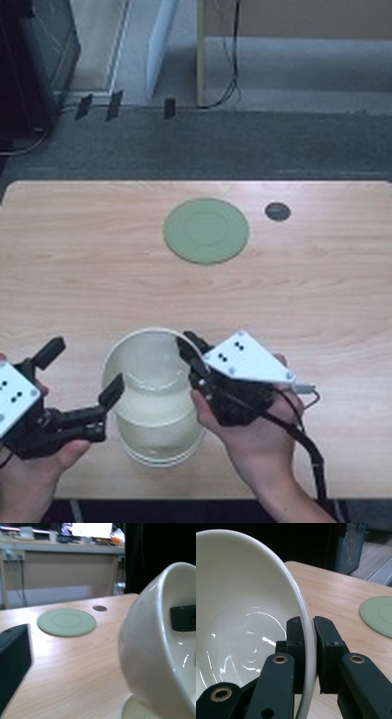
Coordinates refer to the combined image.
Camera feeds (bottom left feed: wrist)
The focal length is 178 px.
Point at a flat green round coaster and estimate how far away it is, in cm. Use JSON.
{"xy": [66, 622], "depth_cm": 48.5}
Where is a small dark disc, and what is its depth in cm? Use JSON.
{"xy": [99, 608], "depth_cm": 60.4}
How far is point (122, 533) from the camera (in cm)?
202.2
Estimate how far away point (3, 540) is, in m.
1.361
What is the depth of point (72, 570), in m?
1.729
